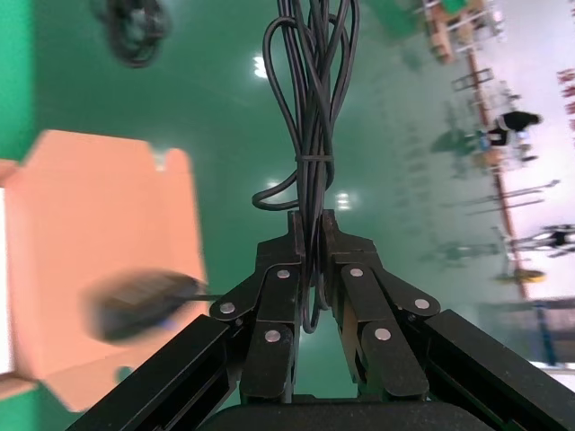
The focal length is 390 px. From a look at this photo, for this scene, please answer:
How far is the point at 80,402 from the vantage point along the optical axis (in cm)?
40.1

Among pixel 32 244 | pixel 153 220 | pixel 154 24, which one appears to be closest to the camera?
pixel 32 244

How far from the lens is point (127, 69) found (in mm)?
608

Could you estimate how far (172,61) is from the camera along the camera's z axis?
2.261 ft

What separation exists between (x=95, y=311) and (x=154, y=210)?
14.3 cm

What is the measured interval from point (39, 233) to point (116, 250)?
8.3cm

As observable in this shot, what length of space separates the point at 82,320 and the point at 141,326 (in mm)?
70

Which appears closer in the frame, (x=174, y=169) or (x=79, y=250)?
(x=79, y=250)

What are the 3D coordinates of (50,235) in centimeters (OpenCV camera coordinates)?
(-24.9, 2.1, 40.8)

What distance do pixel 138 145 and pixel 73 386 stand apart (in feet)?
0.946

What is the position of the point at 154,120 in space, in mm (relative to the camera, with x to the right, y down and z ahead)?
(-211, -151, 624)

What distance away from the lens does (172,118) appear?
0.653 meters

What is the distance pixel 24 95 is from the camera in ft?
1.559

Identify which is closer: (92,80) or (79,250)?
(79,250)

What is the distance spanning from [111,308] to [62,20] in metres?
0.400

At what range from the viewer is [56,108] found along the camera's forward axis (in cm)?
50.4

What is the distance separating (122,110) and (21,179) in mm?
218

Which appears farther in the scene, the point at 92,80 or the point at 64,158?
the point at 92,80

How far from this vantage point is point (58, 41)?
524mm

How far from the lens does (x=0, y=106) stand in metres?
0.453

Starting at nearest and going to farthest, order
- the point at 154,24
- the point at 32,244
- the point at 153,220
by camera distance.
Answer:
the point at 32,244, the point at 153,220, the point at 154,24

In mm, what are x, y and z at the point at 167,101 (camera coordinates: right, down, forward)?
(-200, -189, 653)

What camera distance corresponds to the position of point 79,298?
0.418 meters
